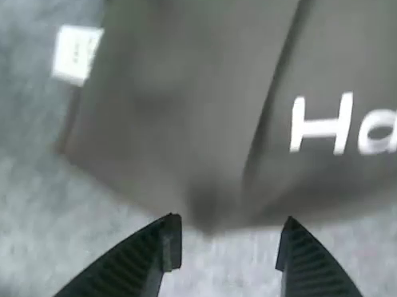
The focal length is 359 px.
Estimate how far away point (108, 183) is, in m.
0.17
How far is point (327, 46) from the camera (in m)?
0.13
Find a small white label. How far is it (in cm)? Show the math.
Pixel: (77, 53)
Opposite edges: (63, 81), (82, 26)
Size in pixels = √((82 - 63)² + (81 - 26)²) = 58 px
Physical size ≈ 2.4 cm
Depth = focal length × physical size / size in pixels = 359 × 2.4 / 58 = 14.9 cm
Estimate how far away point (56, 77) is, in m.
0.15
